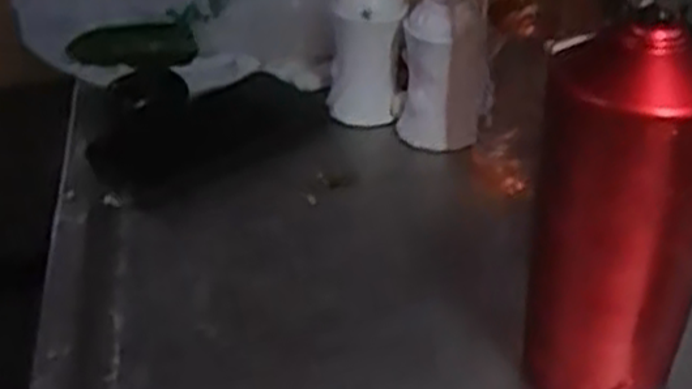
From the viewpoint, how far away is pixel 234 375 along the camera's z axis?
0.527 meters

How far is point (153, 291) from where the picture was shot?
0.572m

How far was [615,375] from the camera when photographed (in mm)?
477

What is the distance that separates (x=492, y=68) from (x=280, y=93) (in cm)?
20.2

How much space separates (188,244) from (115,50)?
291mm

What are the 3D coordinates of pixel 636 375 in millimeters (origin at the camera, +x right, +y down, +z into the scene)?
(142, 88, 479)

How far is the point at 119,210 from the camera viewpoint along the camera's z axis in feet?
2.067

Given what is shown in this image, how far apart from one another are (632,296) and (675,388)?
7.1 centimetres

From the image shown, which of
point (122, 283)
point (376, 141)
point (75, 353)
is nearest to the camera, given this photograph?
point (75, 353)

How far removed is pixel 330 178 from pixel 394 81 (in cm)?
14.6

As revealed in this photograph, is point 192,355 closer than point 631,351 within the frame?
No

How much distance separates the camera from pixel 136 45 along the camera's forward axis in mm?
800

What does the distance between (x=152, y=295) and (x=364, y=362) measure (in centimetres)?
13.4

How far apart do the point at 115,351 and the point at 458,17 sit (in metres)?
0.344

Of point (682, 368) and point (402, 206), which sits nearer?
point (682, 368)

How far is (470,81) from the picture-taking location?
704 mm

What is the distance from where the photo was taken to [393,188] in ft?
2.287

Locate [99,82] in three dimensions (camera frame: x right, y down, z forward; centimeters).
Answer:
(-19.2, -8.7, 77.4)

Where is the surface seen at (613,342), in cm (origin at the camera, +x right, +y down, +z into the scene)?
(12.8, 7.1, 47.0)

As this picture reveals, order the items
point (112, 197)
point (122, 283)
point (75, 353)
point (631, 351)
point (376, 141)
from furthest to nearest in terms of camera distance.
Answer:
point (376, 141), point (112, 197), point (122, 283), point (75, 353), point (631, 351)

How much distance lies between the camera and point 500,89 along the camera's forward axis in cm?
69.5

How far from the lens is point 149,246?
0.594m

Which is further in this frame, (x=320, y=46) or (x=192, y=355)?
(x=320, y=46)
